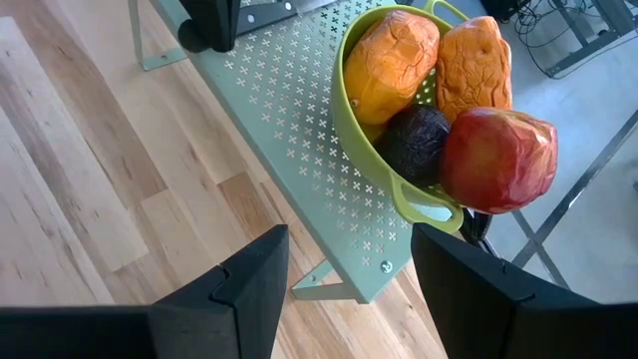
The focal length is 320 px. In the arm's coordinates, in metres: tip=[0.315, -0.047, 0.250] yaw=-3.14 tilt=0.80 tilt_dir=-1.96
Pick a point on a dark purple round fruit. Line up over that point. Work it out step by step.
Dark purple round fruit: pixel (414, 144)
Spot straight below the gripper: (242, 281)
Error right in the picture: about 0.071 m
Error up in the picture: about 0.074 m
Picture right, in the arm's axes = (cos(yaw), sin(yaw)) = (cos(-3.14), sin(-3.14)) = (-1.000, -0.002)
Picture up, in the arm's axes = (-sin(yaw), cos(yaw)) = (0.002, -1.000)
Move = error right * picture right + error up * picture up = 0.071 * (-1.000, -0.002) + 0.074 * (0.002, -1.000) = (-0.071, -0.074) m
Target = tip + move = (0.315, -0.047) + (-0.071, -0.074) = (0.244, -0.121) m
Length of the move = sqrt((-0.071)^2 + (-0.074)^2) = 0.103 m
Already lined up (within 0.02 m)? 0.103 >= 0.02, so no
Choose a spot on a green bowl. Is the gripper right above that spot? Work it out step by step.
Green bowl: pixel (344, 120)
Spot straight below the gripper: (242, 281)
Error right in the picture: about 0.021 m
Error up in the picture: about 0.081 m
Picture right, in the arm's axes = (cos(yaw), sin(yaw)) = (cos(-3.14), sin(-3.14)) = (-1.000, -0.002)
Picture up, in the arm's axes = (-sin(yaw), cos(yaw)) = (0.002, -1.000)
Move = error right * picture right + error up * picture up = 0.021 * (-1.000, -0.002) + 0.081 * (0.002, -1.000) = (-0.021, -0.081) m
Target = tip + move = (0.315, -0.047) + (-0.021, -0.081) = (0.294, -0.128) m
Length of the move = sqrt((-0.021)^2 + (-0.081)^2) = 0.084 m
Lined up (within 0.02 m)? 0.084 >= 0.02, so no
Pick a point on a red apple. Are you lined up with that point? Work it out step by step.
Red apple: pixel (498, 160)
Spot straight below the gripper: (242, 281)
Error right in the picture: about 0.088 m
Error up in the picture: about 0.047 m
Picture right, in the arm's axes = (cos(yaw), sin(yaw)) = (cos(-3.14), sin(-3.14)) = (-1.000, -0.002)
Picture up, in the arm's axes = (-sin(yaw), cos(yaw)) = (0.002, -1.000)
Move = error right * picture right + error up * picture up = 0.088 * (-1.000, -0.002) + 0.047 * (0.002, -1.000) = (-0.088, -0.047) m
Target = tip + move = (0.315, -0.047) + (-0.088, -0.047) = (0.227, -0.094) m
Length of the move = sqrt((-0.088)^2 + (-0.047)^2) = 0.100 m
Lined up (within 0.02 m)? 0.100 >= 0.02, so no
